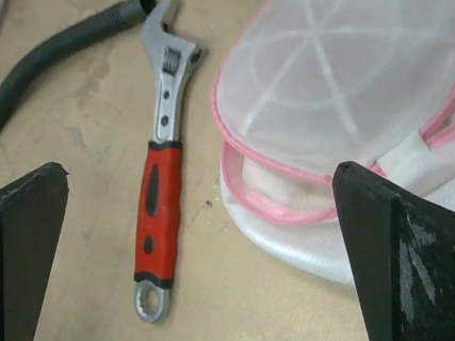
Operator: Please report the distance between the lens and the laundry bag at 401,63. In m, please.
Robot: 0.225 m
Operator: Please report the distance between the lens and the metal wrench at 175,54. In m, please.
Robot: 0.366 m
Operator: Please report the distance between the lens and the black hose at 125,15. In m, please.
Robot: 0.404 m
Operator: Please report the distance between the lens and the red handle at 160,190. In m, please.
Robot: 0.348 m
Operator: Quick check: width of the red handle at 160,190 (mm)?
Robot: 33 mm
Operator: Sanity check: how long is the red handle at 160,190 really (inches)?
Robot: 4.1 in
